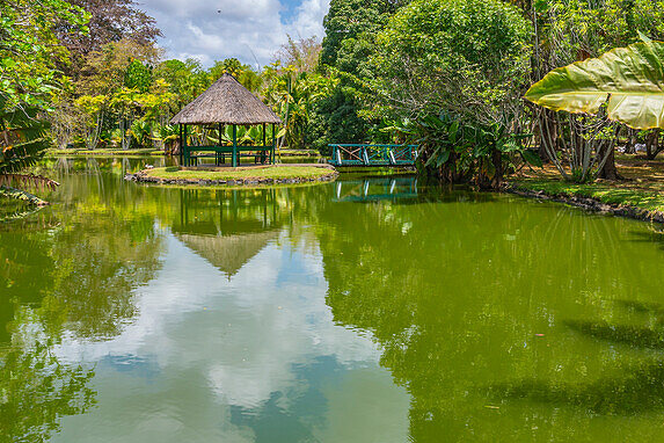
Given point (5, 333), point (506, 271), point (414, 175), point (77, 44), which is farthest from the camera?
point (77, 44)

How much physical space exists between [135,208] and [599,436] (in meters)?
11.5

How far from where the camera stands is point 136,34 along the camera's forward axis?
34.2 metres

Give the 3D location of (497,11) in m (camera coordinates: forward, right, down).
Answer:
(12.15, 3.86, -4.89)

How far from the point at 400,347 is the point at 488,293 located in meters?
1.60

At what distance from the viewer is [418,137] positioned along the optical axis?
56.8 feet

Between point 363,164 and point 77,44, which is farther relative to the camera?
point 77,44

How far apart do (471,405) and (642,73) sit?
7.71ft

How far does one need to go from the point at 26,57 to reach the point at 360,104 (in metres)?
18.0

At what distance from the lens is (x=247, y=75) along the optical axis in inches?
1204

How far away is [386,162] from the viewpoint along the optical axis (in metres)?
21.7

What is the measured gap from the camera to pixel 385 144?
21.6 meters

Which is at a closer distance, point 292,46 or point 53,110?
point 53,110

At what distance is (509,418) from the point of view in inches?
133

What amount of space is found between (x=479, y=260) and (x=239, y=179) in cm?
1120

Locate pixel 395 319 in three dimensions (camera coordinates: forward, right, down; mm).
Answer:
(5306, 626, 876)

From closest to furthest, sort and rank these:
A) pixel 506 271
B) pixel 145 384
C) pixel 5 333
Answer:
pixel 145 384, pixel 5 333, pixel 506 271

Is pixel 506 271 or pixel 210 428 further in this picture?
pixel 506 271

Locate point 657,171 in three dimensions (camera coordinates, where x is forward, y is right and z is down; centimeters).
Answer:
(1508, 956, -142)

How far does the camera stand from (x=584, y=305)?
17.3 feet

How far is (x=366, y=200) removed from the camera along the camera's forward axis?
1392 centimetres

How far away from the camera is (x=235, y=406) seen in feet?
12.7

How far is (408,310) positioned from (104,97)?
91.6 feet
